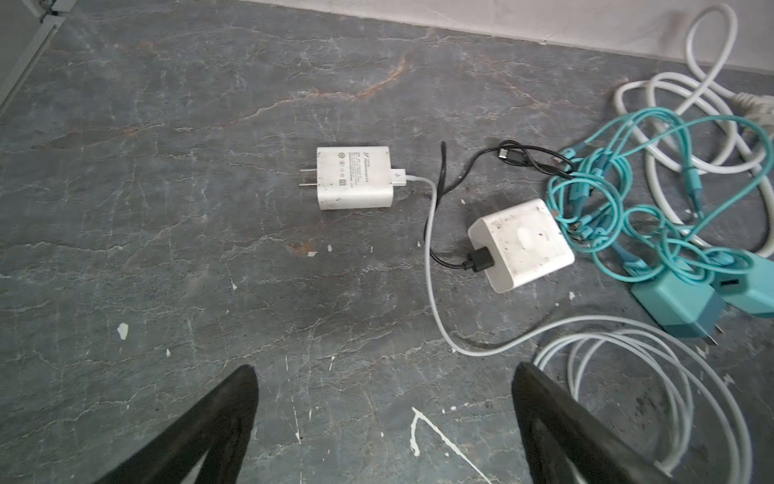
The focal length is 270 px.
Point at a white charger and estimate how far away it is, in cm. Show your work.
Location: (353, 178)
Endpoints: (316, 178), (405, 177)
Size in pixels = √((405 − 316)² + (178 − 177)²) = 89 px
Physical size ≈ 7.3 cm
Distance from the camera = focal length × physical size / size in pixels = 270 × 7.3 / 89 = 22.1 cm
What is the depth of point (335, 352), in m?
0.190
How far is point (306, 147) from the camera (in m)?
0.246
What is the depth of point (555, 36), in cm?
35.8
